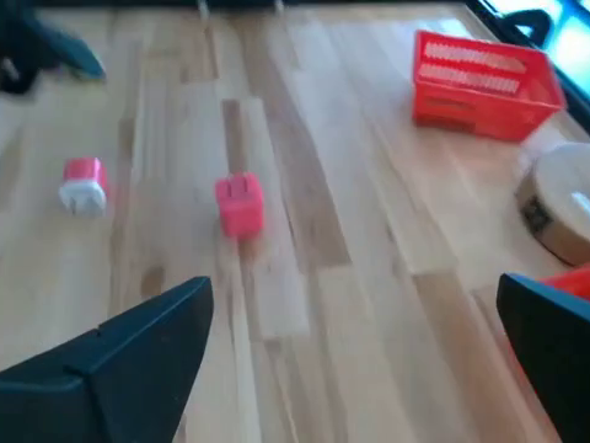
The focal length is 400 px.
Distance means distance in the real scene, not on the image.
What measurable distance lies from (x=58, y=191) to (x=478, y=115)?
16.06 inches

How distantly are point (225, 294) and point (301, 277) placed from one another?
0.059 meters

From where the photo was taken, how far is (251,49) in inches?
20.27

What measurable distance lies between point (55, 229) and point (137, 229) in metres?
0.063

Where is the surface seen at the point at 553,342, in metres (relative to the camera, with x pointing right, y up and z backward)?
(0.056, -0.026, -0.081)

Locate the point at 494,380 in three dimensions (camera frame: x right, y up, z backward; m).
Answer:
(0.139, -0.111, -0.264)

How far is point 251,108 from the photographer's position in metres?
0.441

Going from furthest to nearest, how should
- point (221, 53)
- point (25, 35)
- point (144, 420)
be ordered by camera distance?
point (221, 53) > point (25, 35) > point (144, 420)

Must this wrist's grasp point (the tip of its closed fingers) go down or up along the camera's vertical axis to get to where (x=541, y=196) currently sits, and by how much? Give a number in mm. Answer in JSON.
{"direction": "up", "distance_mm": 41}

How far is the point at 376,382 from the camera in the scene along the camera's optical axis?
0.264m

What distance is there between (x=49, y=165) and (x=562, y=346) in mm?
417

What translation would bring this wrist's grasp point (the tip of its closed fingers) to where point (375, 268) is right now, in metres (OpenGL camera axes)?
(0.046, -0.020, -0.211)

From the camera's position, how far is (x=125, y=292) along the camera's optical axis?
30.2 centimetres

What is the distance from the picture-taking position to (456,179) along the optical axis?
0.384 m

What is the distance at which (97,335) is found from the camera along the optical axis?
74mm

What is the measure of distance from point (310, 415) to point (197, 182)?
221mm

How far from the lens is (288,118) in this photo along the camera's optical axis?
1.420 feet

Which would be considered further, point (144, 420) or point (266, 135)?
point (266, 135)

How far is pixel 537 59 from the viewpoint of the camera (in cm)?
43.1

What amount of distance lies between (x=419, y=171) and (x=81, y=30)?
1.514ft

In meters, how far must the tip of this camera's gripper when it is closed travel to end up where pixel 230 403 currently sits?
0.186

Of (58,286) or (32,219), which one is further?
(32,219)

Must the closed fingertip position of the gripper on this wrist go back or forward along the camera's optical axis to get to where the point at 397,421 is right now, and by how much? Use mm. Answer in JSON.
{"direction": "forward", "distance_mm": 141}

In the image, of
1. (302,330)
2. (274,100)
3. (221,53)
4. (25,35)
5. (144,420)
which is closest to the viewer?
(144,420)

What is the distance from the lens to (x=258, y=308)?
11.66 inches

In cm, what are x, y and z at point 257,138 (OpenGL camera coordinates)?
(-3.7, 8.5, -41.1)

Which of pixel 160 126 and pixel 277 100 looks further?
pixel 277 100
